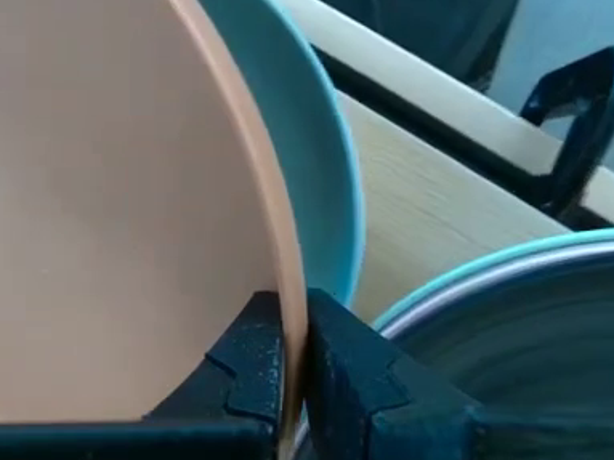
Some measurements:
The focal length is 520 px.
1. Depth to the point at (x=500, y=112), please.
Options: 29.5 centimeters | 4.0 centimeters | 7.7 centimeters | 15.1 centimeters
29.5 centimeters
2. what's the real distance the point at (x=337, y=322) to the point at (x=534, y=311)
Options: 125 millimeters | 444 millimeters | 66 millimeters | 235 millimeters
66 millimeters
